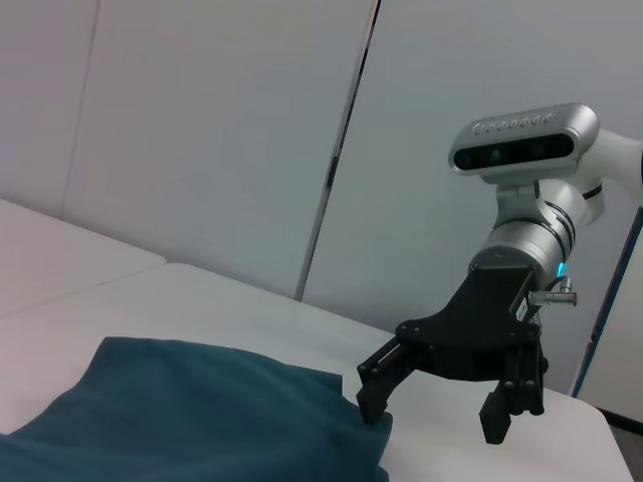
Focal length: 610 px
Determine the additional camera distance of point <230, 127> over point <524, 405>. 49.8 cm
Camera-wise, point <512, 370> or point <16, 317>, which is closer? point <512, 370>
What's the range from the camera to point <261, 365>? 45.5 cm
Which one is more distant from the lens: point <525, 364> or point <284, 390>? point <284, 390>
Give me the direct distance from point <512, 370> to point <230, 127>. 59.5 cm
